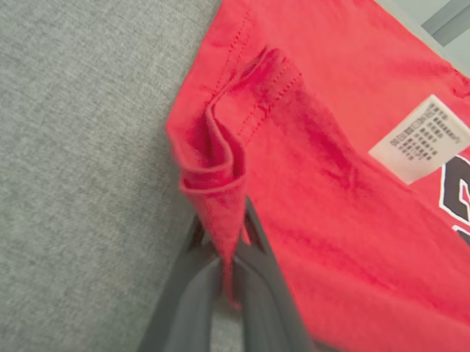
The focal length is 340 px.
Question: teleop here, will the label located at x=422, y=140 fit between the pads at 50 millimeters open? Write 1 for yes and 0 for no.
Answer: 1

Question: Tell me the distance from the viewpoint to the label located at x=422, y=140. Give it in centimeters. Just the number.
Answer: 13.4

